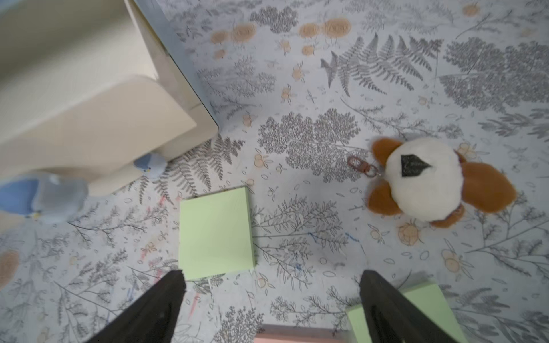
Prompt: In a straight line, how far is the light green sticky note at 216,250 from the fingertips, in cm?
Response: The light green sticky note at 216,250 is 12.3 centimetres away.

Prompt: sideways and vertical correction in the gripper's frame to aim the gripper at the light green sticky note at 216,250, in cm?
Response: The alignment correction needed for the light green sticky note at 216,250 in the gripper frame is 5.9 centimetres left and 7.0 centimetres down.

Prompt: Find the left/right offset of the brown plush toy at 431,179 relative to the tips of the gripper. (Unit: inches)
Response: My estimate is 5.2 inches right.

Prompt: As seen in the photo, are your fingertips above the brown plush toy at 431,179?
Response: No.

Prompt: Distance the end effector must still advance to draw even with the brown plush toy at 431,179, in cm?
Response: Estimated 7.8 centimetres.

